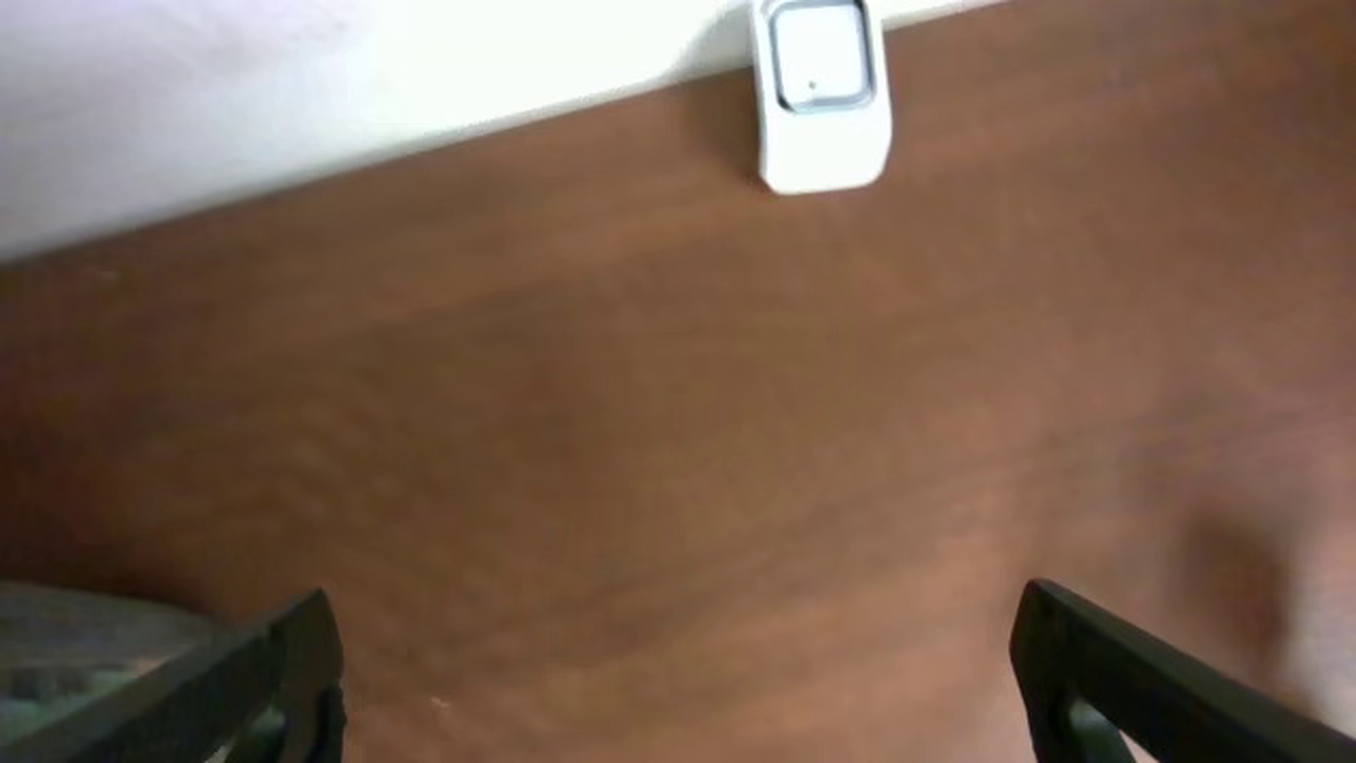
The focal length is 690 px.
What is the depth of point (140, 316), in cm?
54.3
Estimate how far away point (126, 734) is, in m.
0.06
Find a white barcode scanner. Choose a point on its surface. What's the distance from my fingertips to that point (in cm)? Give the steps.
Where the fingertips would meet: pixel (672, 626), depth ≈ 9.5 cm
White barcode scanner: pixel (816, 34), depth ≈ 49.5 cm
Forward = object depth - fingertip depth = 49.5 - 9.5 = 40.0 cm
Right of the fingertips ≈ 10.1 cm
Down from the fingertips ≈ -28.6 cm
Distance = √(forward² + right² + down²) = √(40.0² + 10.1² + (-28.6)²) = 50.2 cm
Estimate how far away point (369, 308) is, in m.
0.54
